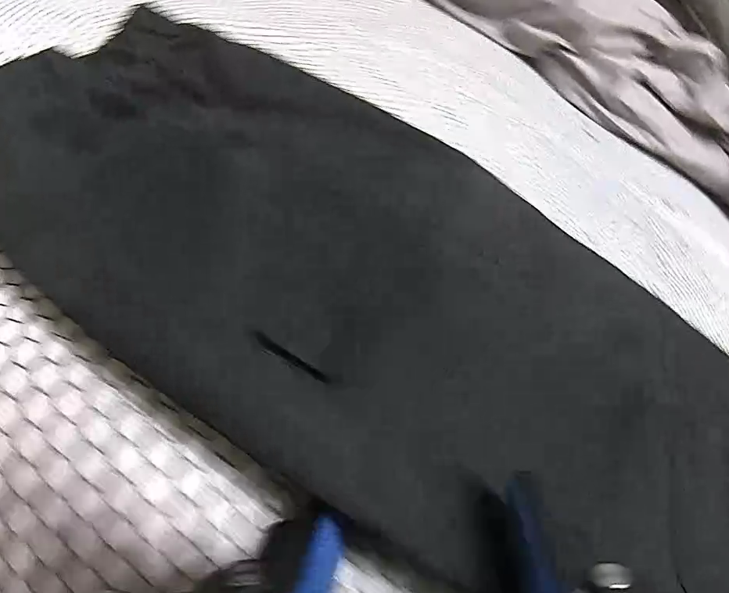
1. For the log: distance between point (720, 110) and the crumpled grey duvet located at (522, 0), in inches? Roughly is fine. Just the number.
14
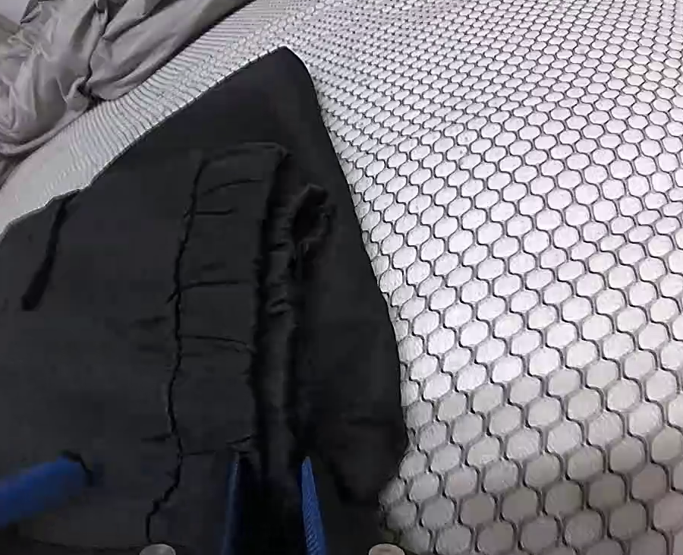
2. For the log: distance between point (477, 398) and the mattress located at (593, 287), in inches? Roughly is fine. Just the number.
2
